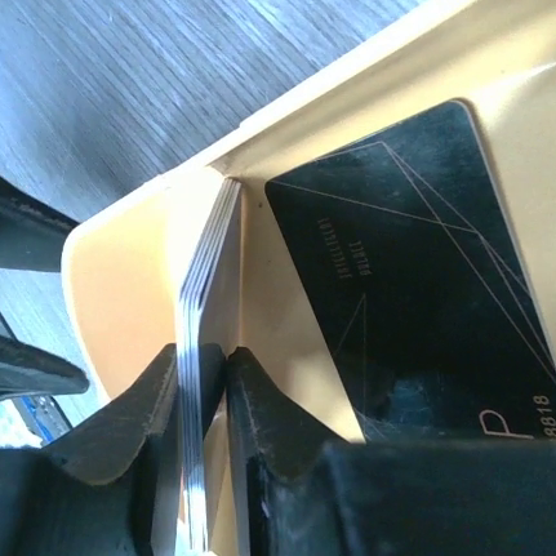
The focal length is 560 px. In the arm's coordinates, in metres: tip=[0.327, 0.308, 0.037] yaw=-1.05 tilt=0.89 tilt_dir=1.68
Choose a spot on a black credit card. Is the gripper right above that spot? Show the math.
Black credit card: at (387, 210)
Spot straight below the gripper: (264, 322)
Gap right in the image ≈ 0.034 m
Gap up in the image ≈ 0.047 m
Image right, in the arm's axes = (cos(yaw), sin(yaw)) = (cos(-1.05), sin(-1.05)) = (0.498, -0.867)
Image up, in the arm's axes = (-sin(yaw), cos(yaw)) = (0.867, 0.498)
Move = gap right × image right + gap up × image up = 0.034 × (0.498, -0.867) + 0.047 × (0.867, 0.498) = (0.058, -0.006) m
Target = tip + move = (0.327, 0.308) + (0.058, -0.006) = (0.385, 0.302) m
Length of the move = √(0.058² + (-0.006)²) = 0.058 m
Lined up (within 0.02 m)? 0.058 ≥ 0.02, so no
